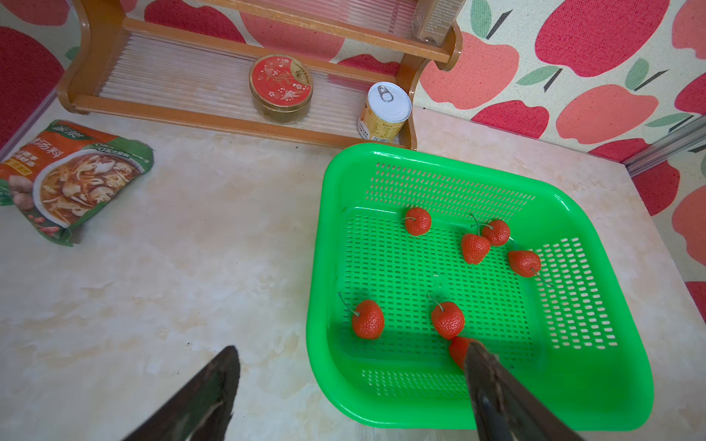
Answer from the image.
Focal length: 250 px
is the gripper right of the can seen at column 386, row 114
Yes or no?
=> no
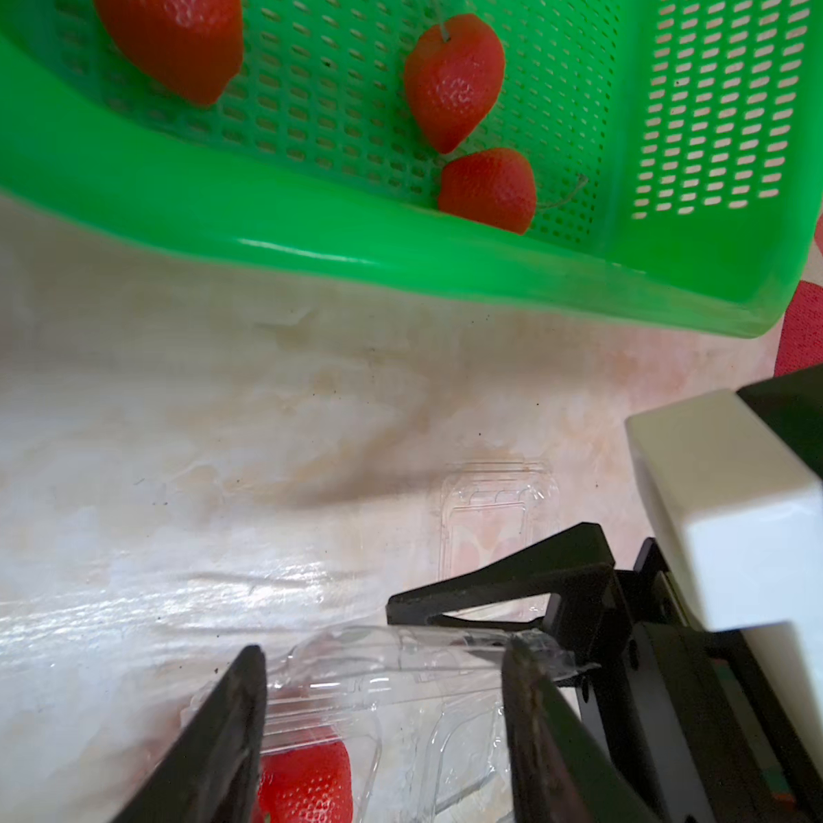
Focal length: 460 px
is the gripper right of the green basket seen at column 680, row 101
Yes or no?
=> no
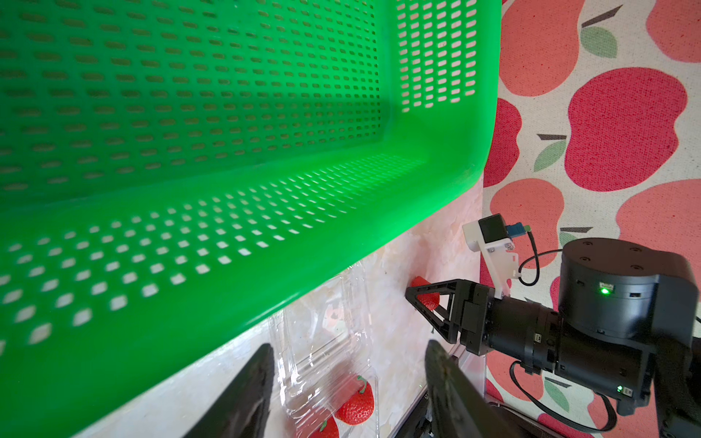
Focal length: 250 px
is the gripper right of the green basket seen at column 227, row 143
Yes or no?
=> yes
